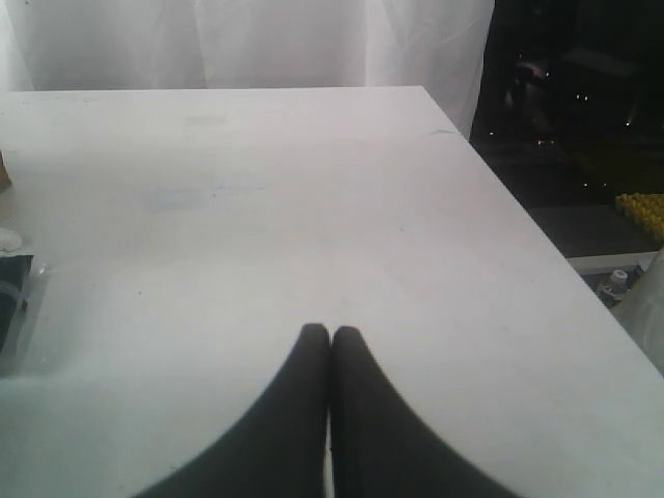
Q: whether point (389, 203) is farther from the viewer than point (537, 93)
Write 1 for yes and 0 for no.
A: 0
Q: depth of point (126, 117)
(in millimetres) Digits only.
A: 638
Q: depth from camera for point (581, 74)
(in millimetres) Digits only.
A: 2047
